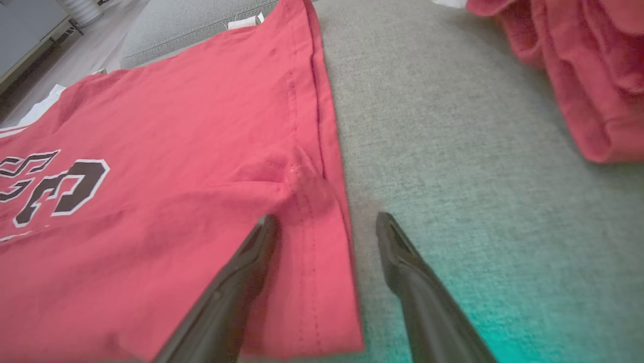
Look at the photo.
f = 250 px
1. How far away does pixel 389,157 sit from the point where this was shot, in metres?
0.111
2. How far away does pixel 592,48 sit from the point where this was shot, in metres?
0.081
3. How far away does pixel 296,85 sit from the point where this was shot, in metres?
0.143
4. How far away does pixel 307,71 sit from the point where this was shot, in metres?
0.145
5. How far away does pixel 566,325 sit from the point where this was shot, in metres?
0.070
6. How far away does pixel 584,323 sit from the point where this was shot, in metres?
0.069
